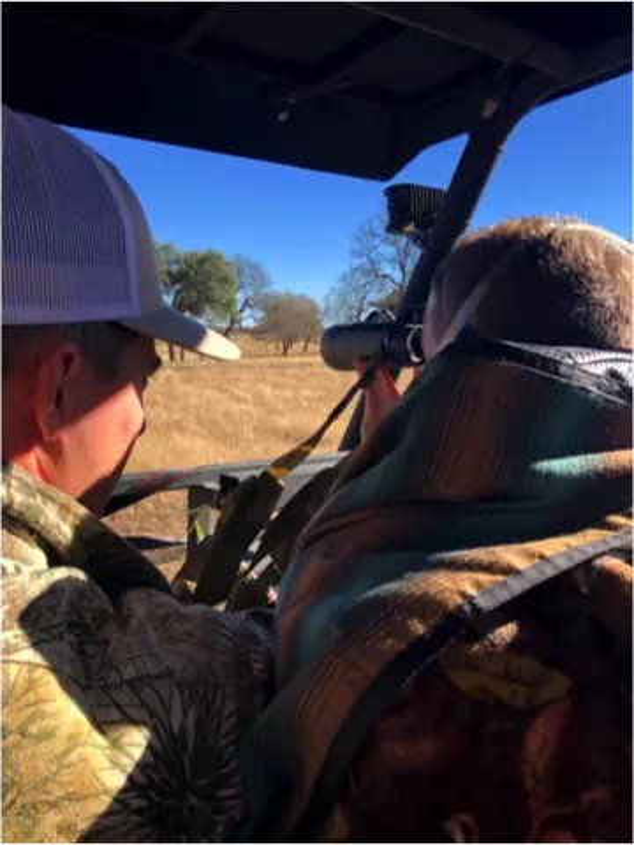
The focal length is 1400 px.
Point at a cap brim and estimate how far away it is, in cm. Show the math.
Location: (184, 333)
Edges: (120, 321), (238, 352)
Apparent span = √((238 − 120)² + (352 − 321)²) = 122 px
Real span ≈ 8.5 cm
Distance = focal length × real span ÷ apparent span = 1400 × 8.5 ÷ 122 = 97.5 cm
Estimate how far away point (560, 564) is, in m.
0.74
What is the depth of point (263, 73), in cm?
132.7
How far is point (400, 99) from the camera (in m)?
1.42
